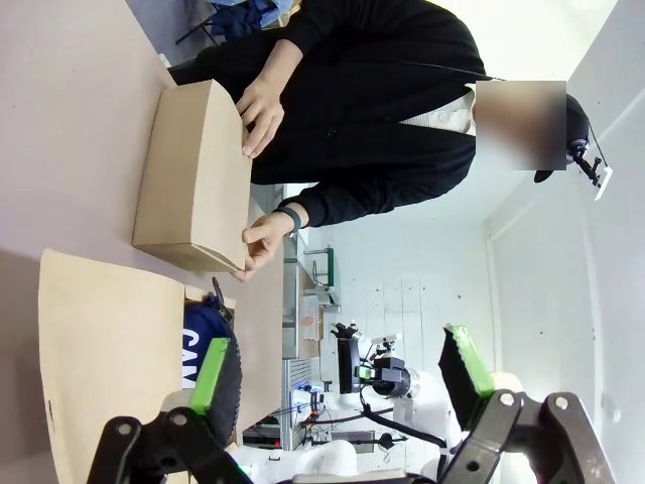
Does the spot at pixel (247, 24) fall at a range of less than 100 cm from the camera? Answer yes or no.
no
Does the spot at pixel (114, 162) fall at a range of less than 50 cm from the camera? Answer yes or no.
yes
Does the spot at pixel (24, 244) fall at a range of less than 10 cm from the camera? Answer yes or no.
no
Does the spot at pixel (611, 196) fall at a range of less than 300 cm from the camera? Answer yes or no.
yes
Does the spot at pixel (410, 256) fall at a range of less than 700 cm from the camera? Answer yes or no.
yes
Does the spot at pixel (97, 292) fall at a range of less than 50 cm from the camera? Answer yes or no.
yes
